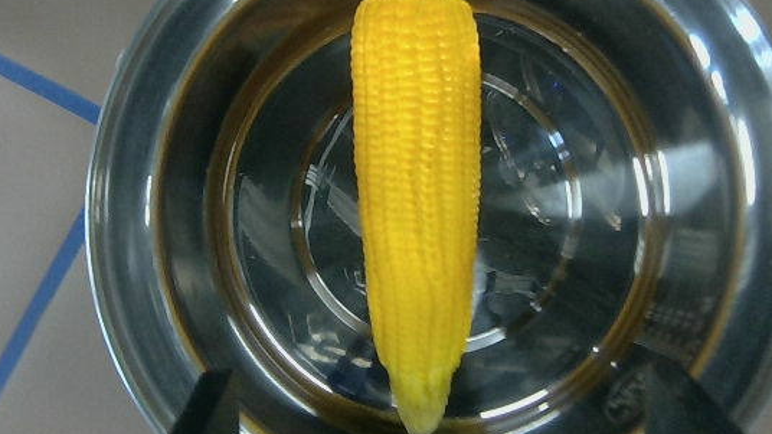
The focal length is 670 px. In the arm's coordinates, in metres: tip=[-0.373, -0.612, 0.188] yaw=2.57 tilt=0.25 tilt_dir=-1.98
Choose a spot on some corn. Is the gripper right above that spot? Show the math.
Corn: pixel (416, 74)
Spot straight below the gripper: (427, 327)
Error right in the image ≈ -0.002 m
Error up in the image ≈ 0.097 m
Image right, in the arm's axes = (cos(yaw), sin(yaw)) = (cos(2.57), sin(2.57)) = (-0.841, 0.541)
Image up, in the arm's axes = (-sin(yaw), cos(yaw)) = (-0.541, -0.841)
Move = error right · image right + error up · image up = -0.002 · (-0.841, 0.541) + 0.097 · (-0.541, -0.841) = (-0.051, -0.083) m
Goal = tip + move = (-0.373, -0.612) + (-0.051, -0.083) = (-0.424, -0.695) m
Length of the move = √((-0.051)² + (-0.083)²) = 0.097 m
Lined up (within 0.02 m)? 0.097 ≥ 0.02, so no
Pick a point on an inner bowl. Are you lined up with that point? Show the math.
Inner bowl: pixel (647, 204)
Spot straight below the gripper: (427, 327)
Error right in the image ≈ 0.093 m
Error up in the image ≈ 0.047 m
Image right, in the arm's axes = (cos(yaw), sin(yaw)) = (cos(2.57), sin(2.57)) = (-0.841, 0.541)
Image up, in the arm's axes = (-sin(yaw), cos(yaw)) = (-0.541, -0.841)
Move = error right · image right + error up · image up = 0.093 · (-0.841, 0.541) + 0.047 · (-0.541, -0.841) = (-0.104, 0.011) m
Goal = tip + move = (-0.373, -0.612) + (-0.104, 0.011) = (-0.477, -0.601) m
Length of the move = √((-0.104)² + 0.011²) = 0.105 m
Lined up (within 0.02 m)? 0.105 ≥ 0.02, so no
